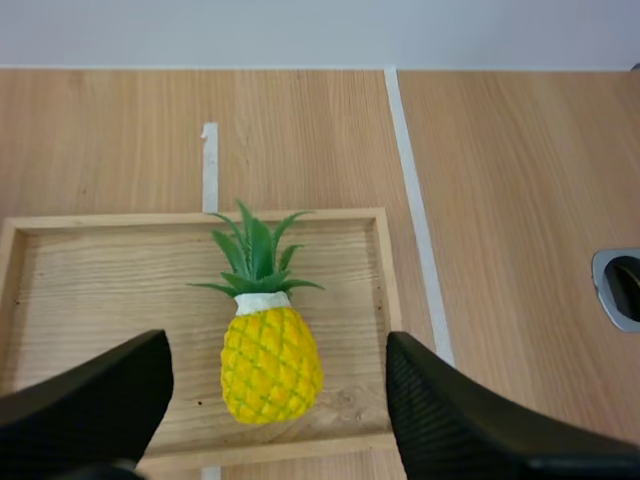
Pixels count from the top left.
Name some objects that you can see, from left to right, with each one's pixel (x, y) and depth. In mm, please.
1. wooden tray: [73, 290], 258 mm
2. yellow toy pineapple: [272, 371], 200 mm

